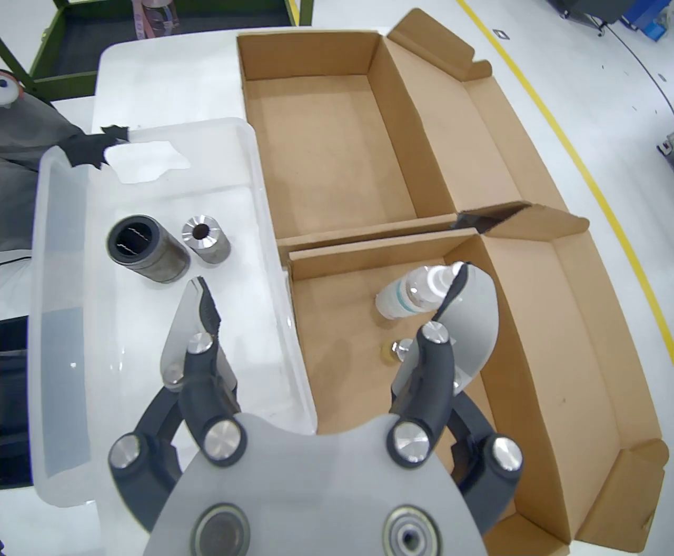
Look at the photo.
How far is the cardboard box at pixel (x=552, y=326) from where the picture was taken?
0.284m.
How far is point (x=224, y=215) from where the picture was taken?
0.318m.
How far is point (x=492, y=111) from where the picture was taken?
0.438m.
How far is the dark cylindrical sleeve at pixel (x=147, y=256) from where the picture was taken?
0.224m.
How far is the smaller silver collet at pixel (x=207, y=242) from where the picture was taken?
0.255m.
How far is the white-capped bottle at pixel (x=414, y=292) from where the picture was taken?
0.215m.
